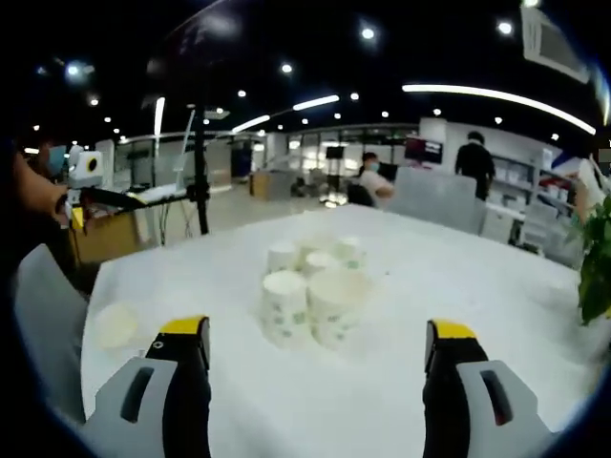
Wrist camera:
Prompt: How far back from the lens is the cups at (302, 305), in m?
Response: 0.220 m

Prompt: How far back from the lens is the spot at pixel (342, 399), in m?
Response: 0.153 m

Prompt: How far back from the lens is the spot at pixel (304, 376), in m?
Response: 0.183 m

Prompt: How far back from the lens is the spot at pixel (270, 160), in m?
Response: 5.319 m

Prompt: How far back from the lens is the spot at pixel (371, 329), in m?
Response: 0.257 m

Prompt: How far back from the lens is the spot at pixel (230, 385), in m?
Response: 0.156 m

